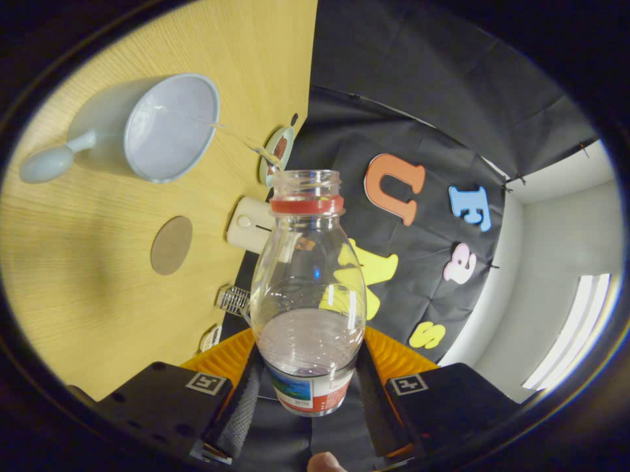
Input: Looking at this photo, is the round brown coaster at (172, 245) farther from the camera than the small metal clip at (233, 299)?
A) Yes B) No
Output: B) No
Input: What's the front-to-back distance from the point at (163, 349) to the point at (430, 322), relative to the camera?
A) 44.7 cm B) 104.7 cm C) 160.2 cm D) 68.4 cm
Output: D) 68.4 cm
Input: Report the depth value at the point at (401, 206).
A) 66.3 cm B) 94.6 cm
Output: B) 94.6 cm
